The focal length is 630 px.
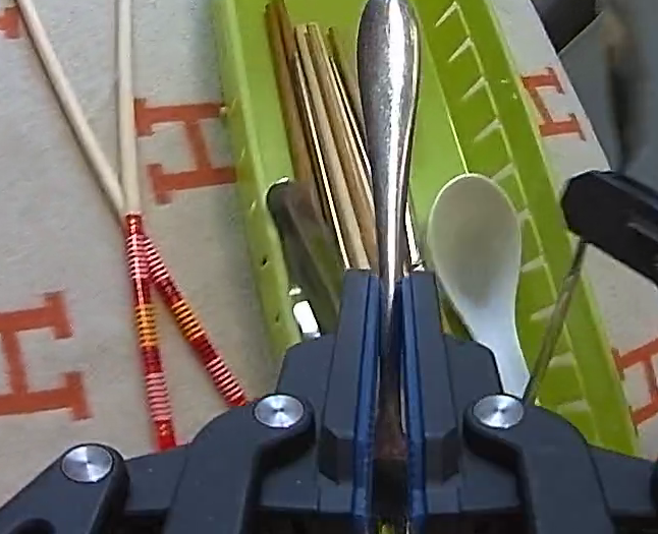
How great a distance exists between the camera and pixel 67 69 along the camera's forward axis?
22.7cm

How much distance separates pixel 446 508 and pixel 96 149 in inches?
7.53

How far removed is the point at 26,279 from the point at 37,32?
99 millimetres

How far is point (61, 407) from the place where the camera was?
19.9 centimetres

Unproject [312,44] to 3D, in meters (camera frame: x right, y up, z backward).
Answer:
(-0.008, 0.094, -0.253)

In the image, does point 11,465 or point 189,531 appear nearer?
point 189,531

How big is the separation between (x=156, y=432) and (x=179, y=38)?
0.158m

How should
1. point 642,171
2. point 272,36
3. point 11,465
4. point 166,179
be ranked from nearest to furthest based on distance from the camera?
point 11,465 < point 166,179 < point 272,36 < point 642,171

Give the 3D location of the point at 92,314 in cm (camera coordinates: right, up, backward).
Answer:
(-8.3, -2.0, -21.1)

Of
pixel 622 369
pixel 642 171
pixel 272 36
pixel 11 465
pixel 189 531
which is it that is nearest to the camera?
pixel 189 531

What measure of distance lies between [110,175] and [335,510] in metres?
0.177

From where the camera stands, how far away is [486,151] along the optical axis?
0.857ft

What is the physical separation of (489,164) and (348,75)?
0.237 ft

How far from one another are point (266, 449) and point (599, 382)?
179mm

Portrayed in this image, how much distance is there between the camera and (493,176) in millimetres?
259

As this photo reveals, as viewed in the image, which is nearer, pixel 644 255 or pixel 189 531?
pixel 189 531

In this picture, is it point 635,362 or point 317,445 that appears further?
point 635,362

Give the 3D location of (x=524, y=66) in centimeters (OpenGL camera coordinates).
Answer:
(10.2, 10.3, -30.3)

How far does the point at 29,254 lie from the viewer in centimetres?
20.8

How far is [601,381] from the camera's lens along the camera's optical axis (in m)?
0.221

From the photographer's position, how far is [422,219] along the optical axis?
0.854 feet

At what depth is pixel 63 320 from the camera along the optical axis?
20.7 cm

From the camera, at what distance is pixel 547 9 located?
0.766 m
